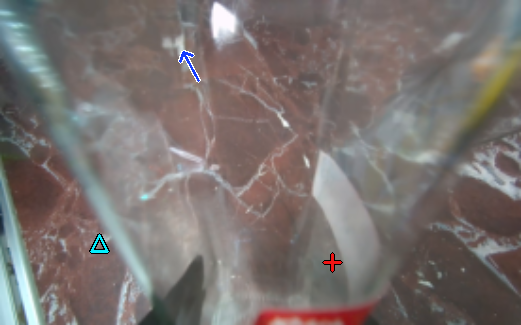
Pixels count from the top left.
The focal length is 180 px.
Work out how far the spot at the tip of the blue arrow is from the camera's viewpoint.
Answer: ~25.2 centimetres
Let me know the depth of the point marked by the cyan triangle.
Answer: ~19.2 centimetres
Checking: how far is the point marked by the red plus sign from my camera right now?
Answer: ~17.3 centimetres
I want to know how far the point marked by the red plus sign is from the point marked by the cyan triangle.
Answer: ~23.7 centimetres
